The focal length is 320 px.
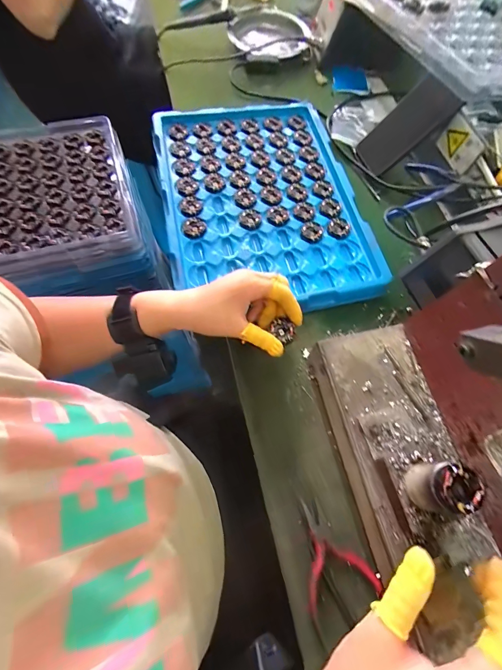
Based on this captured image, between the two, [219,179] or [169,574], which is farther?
[219,179]

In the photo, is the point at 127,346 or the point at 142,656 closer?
the point at 142,656

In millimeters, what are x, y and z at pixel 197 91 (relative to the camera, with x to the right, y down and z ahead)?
(-117, -535, 702)

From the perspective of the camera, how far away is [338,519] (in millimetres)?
310

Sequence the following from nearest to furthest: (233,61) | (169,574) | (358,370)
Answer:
(169,574) < (358,370) < (233,61)

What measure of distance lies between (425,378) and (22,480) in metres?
0.349

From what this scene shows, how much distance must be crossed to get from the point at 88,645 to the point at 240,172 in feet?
1.747

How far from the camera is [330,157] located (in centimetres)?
49.6

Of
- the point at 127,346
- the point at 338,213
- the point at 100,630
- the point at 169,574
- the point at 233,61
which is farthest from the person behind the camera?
the point at 233,61

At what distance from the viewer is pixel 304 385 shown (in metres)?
0.371

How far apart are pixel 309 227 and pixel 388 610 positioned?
0.408m

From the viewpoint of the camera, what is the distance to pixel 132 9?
4.093 ft

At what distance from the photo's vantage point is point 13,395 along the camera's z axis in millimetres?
207

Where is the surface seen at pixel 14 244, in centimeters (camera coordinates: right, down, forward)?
(-34.5, -13.2, 46.6)

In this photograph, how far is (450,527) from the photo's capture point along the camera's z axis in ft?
0.872

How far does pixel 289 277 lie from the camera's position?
423 mm

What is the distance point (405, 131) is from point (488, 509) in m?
0.492

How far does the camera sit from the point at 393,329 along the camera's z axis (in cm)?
35.5

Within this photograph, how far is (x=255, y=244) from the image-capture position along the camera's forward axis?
436mm

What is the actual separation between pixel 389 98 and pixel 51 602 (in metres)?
0.843

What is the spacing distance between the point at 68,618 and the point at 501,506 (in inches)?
12.98

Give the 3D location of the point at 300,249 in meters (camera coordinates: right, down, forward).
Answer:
(0.069, -0.118, 0.436)
